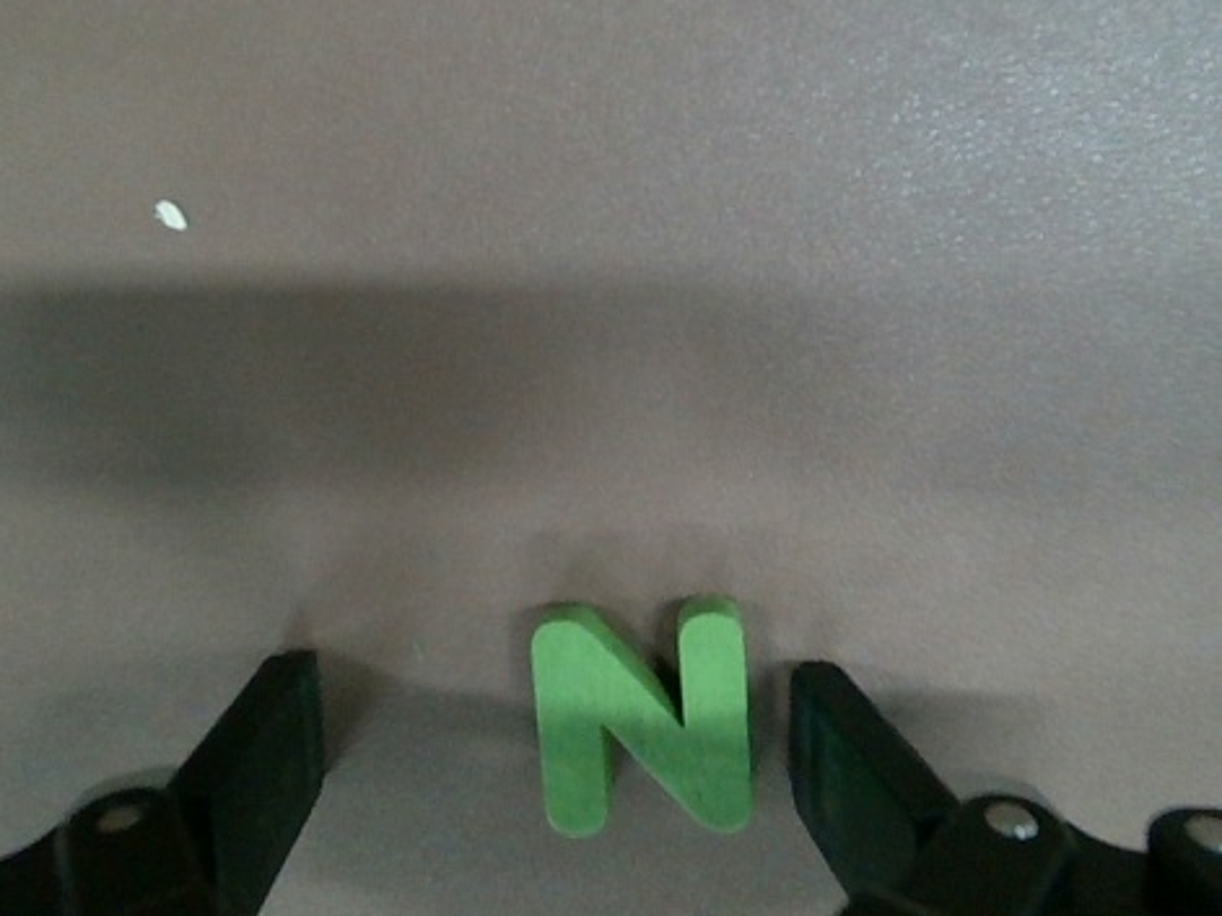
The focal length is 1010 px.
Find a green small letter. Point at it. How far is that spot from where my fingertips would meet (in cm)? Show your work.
Where the fingertips would meet: at (562, 681), depth ≈ 16.4 cm
Green small letter: at (598, 688), depth ≈ 14.0 cm
Ahead = object depth - fingertip depth = 14.0 - 16.4 = -2.4 cm
Right of the fingertips ≈ 0.6 cm
Down from the fingertips ≈ -0.7 cm
Total distance = sqrt(ahead^2 + right^2 + down^2) = sqrt((-2.4)^2 + 0.6^2 + (-0.7)^2) = 2.6 cm
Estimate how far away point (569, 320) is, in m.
0.144
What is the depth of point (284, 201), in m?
0.146
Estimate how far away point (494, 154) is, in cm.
14.3
